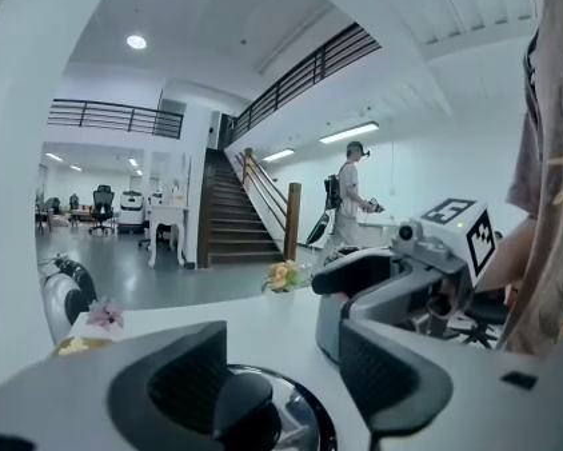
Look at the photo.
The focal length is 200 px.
[request] Verify: the surface at [323, 202] has smaller depth from the camera than the surface at [327, 102]. Write 1 for yes and 0 for no.
[reply] 0
[request] How much distance separates the camera from the surface at [220, 266]? Answer in a sentence.
[reply] The surface at [220, 266] appears at a camera distance of 2.60 m.
[request] Give me the depth of the surface at [332, 148]. Answer in a sentence.
[reply] Measured from the camera, the surface at [332, 148] is 4.06 m away.
[request] Range to the surface at [267, 195]? Answer in a sentence.
[reply] The surface at [267, 195] appears at a camera distance of 4.22 m.
[request] What's the z-distance of the surface at [160, 104] from the camera? Answer in a sentence.
[reply] From the viewpoint of this photo, the surface at [160, 104] is 5.20 m away.
[request] Camera distance of the surface at [428, 100]? Answer in a sentence.
[reply] The range from the camera to the surface at [428, 100] is 2.24 m.
[request] Could you tell me how far apart the surface at [323, 202] and the surface at [332, 148] really are? Answer in a sentence.
[reply] Going straight from the surface at [323, 202] to the surface at [332, 148] covers 1.17 m.
